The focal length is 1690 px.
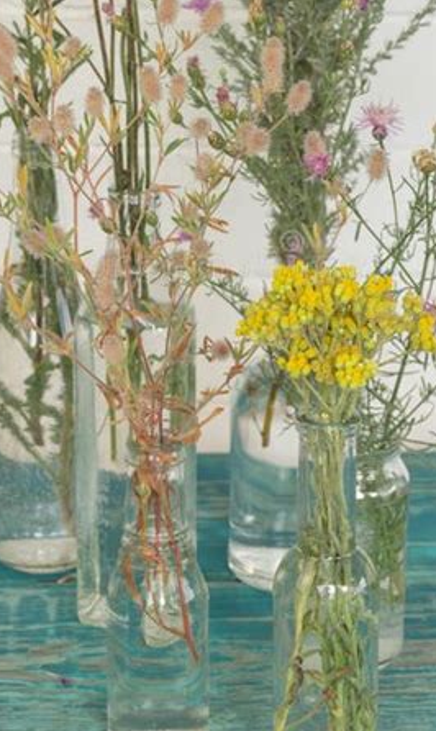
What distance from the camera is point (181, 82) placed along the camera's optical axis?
85 centimetres

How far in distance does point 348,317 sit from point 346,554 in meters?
0.14

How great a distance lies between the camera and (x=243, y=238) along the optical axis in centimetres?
146

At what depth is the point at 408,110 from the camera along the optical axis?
1440mm

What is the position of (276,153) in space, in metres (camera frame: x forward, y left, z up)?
(1.08, -0.04, 0.14)

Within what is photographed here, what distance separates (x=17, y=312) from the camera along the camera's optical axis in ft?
2.97

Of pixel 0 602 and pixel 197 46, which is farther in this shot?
pixel 197 46

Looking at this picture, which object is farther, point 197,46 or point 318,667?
point 197,46

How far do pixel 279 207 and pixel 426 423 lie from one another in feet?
1.59

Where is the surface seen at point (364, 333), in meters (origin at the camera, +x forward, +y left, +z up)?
(0.80, -0.07, 0.02)

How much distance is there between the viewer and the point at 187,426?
971mm

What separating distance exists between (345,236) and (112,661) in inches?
23.6

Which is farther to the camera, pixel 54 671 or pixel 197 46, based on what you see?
pixel 197 46

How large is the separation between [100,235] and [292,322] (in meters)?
0.69

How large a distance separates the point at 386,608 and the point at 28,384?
284 millimetres

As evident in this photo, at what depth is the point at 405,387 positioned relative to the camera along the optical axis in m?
1.53

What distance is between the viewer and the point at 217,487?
4.48ft

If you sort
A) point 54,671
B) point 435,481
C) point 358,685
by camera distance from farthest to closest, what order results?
point 435,481
point 54,671
point 358,685

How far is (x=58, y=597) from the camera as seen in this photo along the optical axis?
3.77 ft

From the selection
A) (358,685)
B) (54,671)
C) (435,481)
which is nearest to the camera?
(358,685)

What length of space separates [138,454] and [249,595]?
0.94 feet

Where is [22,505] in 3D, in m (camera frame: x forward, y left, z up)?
(1.18, 0.13, -0.10)

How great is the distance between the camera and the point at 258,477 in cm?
116
